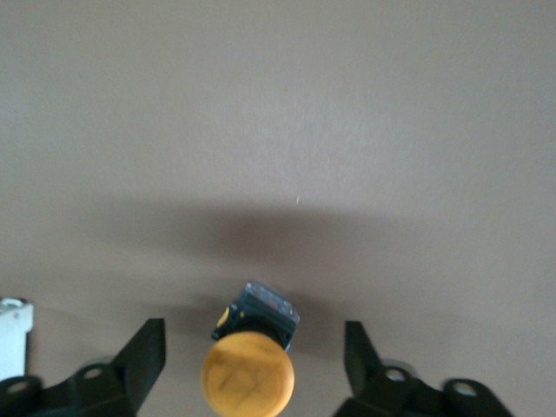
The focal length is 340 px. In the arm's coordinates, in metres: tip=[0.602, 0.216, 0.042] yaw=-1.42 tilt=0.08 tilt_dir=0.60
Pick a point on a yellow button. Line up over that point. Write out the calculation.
Yellow button: pixel (249, 366)
Where the gripper would land: (258, 332)
Error right in the picture ≈ 0.000 m
Error up in the picture ≈ 0.000 m
Picture right, in the arm's axes = (cos(yaw), sin(yaw)) = (cos(-1.42), sin(-1.42)) = (0.150, -0.989)
Picture up, in the arm's axes = (-sin(yaw), cos(yaw)) = (0.989, 0.150)
Move = error right × picture right + error up × picture up = 0.000 × (0.150, -0.989) + 0.000 × (0.989, 0.150) = (0.000, 0.000) m
New position = tip + move = (0.602, 0.216) + (0.000, 0.000) = (0.602, 0.216) m
Distance to move = √(0.000² + 0.000²) = 0.000 m
Already lined up (within 0.02 m)? 0.000 < 0.02, so yes
